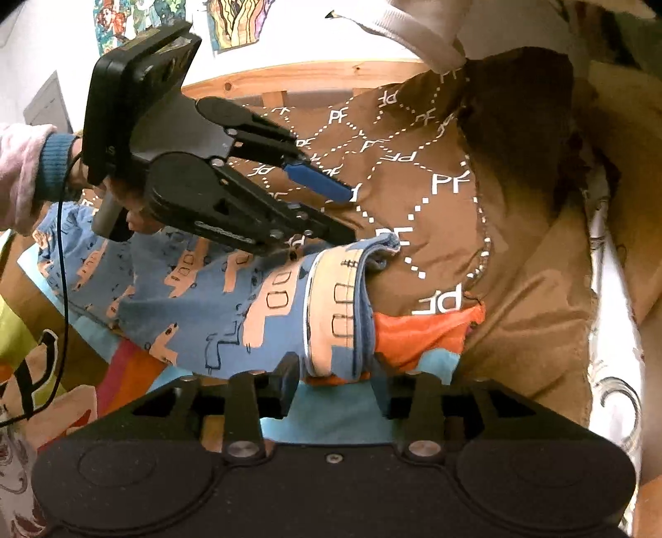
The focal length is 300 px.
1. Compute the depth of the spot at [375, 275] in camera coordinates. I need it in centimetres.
22.4 cm
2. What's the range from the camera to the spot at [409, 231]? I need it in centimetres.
23.1 cm
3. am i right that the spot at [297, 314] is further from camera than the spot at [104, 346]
nope
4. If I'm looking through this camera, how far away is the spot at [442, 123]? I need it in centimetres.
29.7 cm
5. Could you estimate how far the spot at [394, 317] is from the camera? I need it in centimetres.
20.4 cm
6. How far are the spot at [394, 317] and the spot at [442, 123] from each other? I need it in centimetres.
23.7 cm
